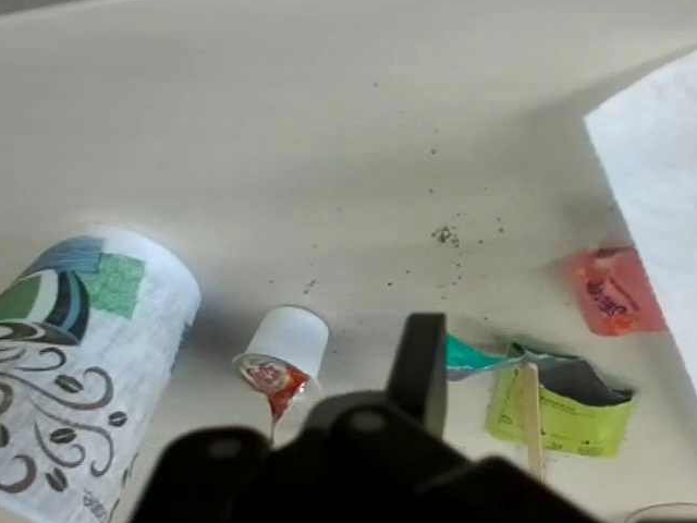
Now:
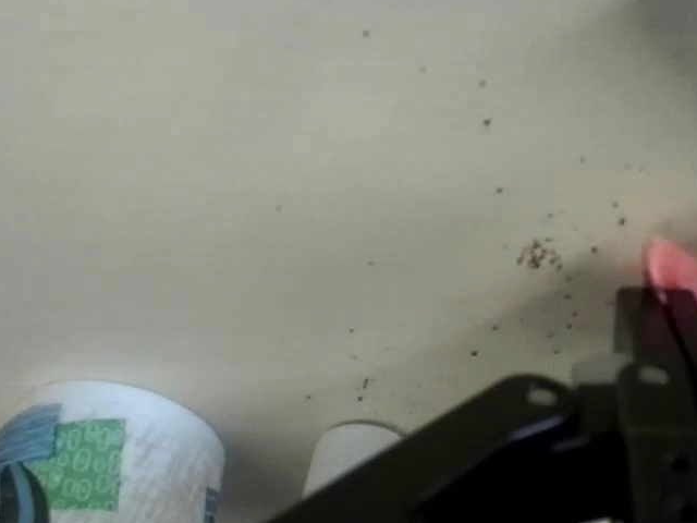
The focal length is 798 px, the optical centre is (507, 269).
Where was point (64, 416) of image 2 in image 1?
[105, 248]
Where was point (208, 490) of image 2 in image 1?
[185, 324]
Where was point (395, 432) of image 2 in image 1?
[323, 322]
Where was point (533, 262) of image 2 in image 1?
[441, 238]
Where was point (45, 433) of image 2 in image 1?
[91, 256]
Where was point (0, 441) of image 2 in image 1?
[59, 253]
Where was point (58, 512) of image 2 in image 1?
[95, 310]
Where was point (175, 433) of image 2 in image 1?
[174, 279]
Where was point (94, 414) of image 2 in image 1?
[125, 252]
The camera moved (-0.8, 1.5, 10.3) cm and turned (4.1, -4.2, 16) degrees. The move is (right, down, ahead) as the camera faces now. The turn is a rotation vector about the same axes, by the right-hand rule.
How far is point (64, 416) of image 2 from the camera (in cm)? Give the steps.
Match in image 1: (105, 248)
Lens distortion: small
Corrected for the turn = (105, 248) rotated by (-4.1, 4.2, -16) degrees = (190, 405)
Shift in x = 190 − 64 = 126 px
Pixels from centre = 190 − 507 = -317 px
Depth = (focal length × move right − pixels from centre × move ahead) / shift = (798 × (-0.8) − (-317) × 10.3) / 126 = (-638.4 − (-3265.1)) / 126 = 2626.7 / 126 = 20.8 cm
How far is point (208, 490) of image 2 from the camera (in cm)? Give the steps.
Match in image 1: (185, 324)
Lens distortion: small
Corrected for the turn = (185, 324) rotated by (-4.1, 4.2, -16) degrees = (282, 457)
Shift in x = 282 − 208 = 74 px
Pixels from centre = 282 − 507 = -225 px
Depth = (focal length × move right − pixels from centre × move ahead) / shift = (798 × (-0.8) − (-225) × 10.3) / 74 = (-638.4 − (-2317.5)) / 74 = 1679.1 / 74 = 22.7 cm
